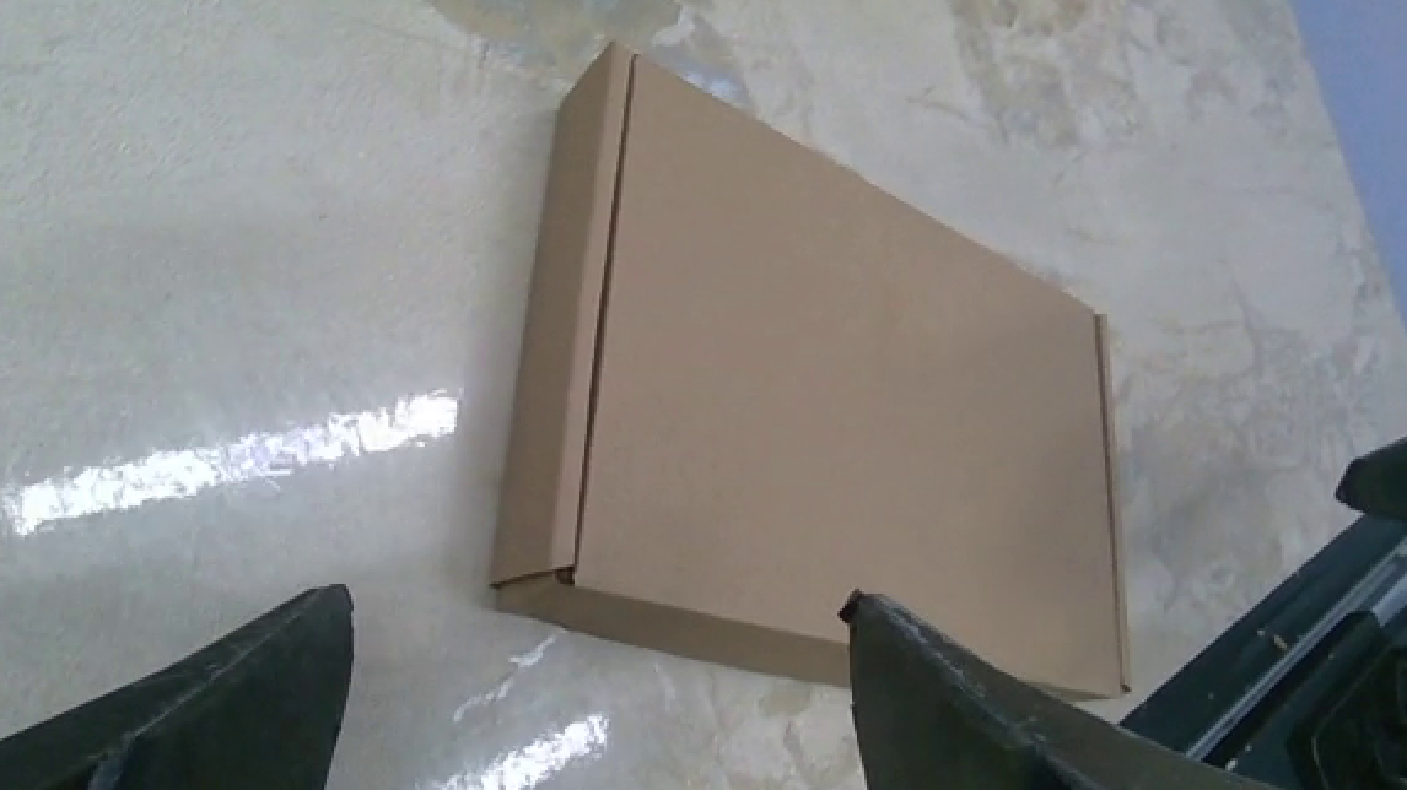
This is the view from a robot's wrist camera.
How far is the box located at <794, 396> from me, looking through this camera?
Looks like 23.6 cm.
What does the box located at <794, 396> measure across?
The box located at <794, 396>: about 13.7 cm.
